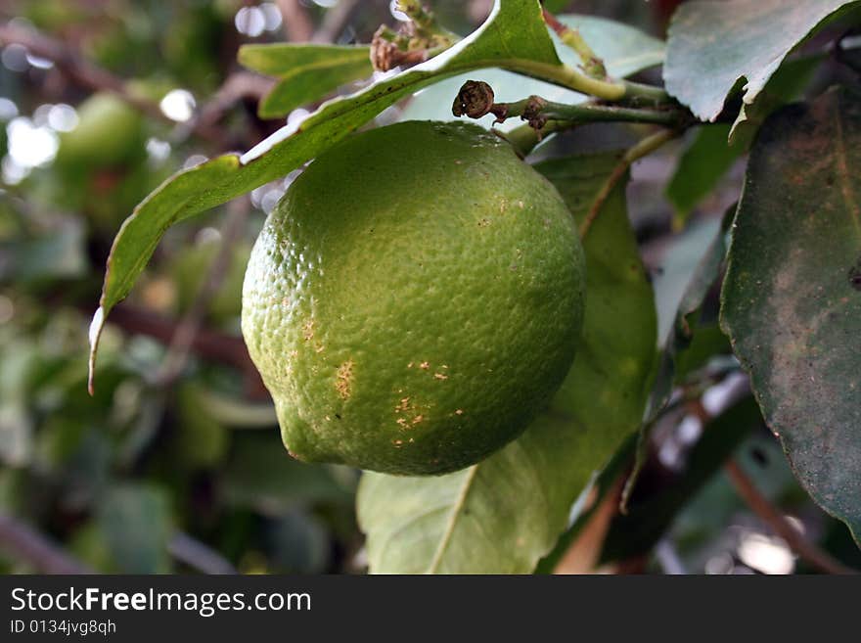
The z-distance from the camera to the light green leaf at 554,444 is 29.5cm.
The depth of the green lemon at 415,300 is 24.5cm.
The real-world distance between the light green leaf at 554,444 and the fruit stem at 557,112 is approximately 7.7cm.
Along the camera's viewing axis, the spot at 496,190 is 25.2cm out.
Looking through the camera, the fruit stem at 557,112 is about 25.9cm away.
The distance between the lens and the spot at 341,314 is 24.5cm.
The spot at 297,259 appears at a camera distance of 25.1cm.
